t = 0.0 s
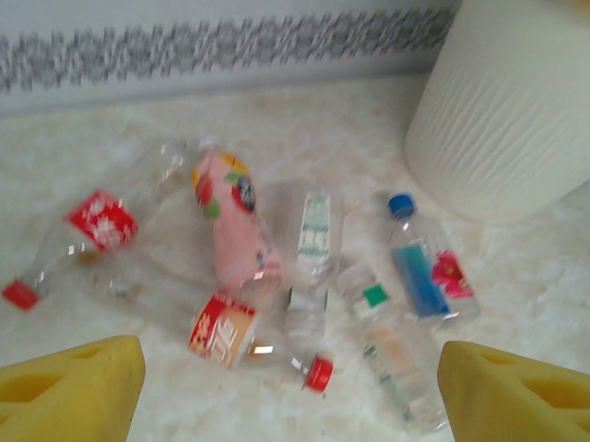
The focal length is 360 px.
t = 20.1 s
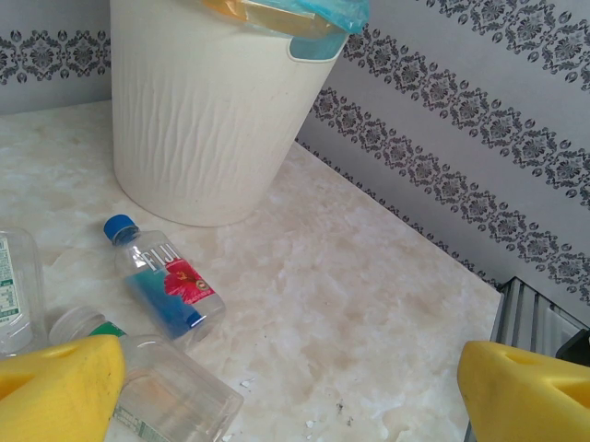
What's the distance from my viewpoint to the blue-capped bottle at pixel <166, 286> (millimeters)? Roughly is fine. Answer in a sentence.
I'd estimate 336 mm.
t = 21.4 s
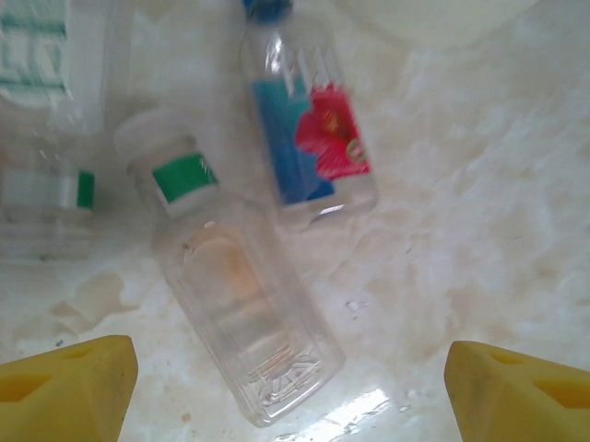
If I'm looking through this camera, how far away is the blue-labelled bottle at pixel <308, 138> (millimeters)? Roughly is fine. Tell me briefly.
Approximately 191 mm.
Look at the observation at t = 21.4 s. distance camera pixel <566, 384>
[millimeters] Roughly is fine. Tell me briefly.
Looks like 71 mm.
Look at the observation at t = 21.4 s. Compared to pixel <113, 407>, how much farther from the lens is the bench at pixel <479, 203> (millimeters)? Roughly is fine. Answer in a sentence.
The bench at pixel <479, 203> is farther by 200 mm.
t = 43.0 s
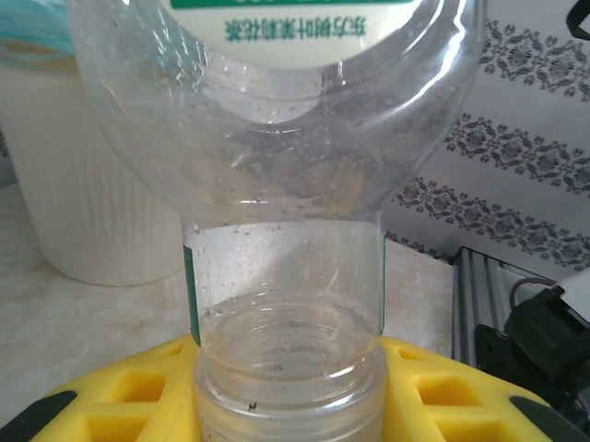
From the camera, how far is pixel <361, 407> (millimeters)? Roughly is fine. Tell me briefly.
Somewhere near 65 mm.
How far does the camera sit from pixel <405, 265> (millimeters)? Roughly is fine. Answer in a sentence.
Pixel <405, 265> sits about 619 mm away.
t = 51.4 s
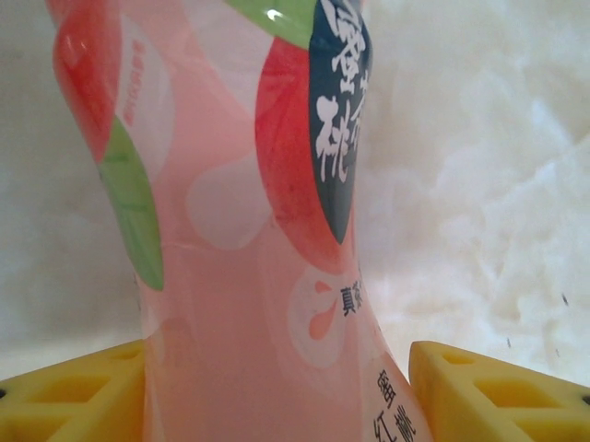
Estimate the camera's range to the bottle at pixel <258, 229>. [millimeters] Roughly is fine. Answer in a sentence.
The depth is 58 mm.
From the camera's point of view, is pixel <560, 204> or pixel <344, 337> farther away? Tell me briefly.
Farther: pixel <560, 204>
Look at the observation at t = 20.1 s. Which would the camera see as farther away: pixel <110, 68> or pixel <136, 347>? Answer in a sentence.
Pixel <110, 68> is farther.
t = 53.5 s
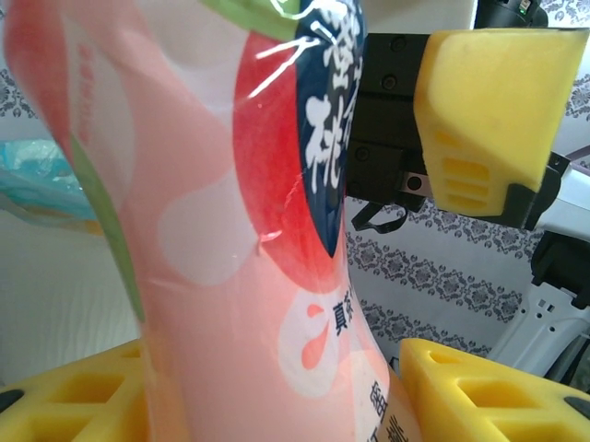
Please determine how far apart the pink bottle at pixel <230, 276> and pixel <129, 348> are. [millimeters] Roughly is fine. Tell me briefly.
Looks like 47 mm.
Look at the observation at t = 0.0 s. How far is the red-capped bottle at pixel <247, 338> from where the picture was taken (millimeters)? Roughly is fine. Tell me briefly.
318 mm, roughly.
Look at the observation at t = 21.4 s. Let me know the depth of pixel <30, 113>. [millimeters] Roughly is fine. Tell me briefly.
163 mm, roughly.
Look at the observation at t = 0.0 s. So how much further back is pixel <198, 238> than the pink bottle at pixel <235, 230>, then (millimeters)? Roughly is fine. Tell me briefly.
About 61 mm further away.
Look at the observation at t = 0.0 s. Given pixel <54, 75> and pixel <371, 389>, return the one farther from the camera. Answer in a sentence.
The farther one is pixel <54, 75>.
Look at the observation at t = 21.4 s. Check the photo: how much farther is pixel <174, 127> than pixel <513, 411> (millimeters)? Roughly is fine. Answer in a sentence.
It's 123 mm farther away.
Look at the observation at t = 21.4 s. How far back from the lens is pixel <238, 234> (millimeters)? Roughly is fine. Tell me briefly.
Close to 230 mm.
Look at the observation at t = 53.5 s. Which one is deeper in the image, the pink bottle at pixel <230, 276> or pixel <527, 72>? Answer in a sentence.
Pixel <527, 72> is further.
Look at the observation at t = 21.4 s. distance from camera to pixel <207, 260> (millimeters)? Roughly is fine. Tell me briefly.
223 mm.
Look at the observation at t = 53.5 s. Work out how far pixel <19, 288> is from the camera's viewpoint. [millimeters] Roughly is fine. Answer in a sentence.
It's 404 mm away.
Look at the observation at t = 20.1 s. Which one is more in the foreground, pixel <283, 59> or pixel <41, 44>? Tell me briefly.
Should be pixel <283, 59>.
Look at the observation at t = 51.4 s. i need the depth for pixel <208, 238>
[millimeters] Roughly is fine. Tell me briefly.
Roughly 57 mm from the viewpoint.
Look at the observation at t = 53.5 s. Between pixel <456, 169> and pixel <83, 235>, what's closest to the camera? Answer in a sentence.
Pixel <456, 169> is the nearer one.
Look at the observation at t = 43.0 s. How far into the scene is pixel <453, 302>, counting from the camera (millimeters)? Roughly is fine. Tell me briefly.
569 mm or so.
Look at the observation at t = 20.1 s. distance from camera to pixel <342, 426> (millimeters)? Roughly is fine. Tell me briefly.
Maybe 355 mm.
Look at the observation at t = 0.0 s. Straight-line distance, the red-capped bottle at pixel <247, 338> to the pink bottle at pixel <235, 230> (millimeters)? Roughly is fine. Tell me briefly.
Just about 106 mm.
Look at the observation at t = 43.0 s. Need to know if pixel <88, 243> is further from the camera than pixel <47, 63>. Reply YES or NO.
YES
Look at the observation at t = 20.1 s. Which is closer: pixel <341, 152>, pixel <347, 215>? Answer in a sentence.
The nearer one is pixel <347, 215>.
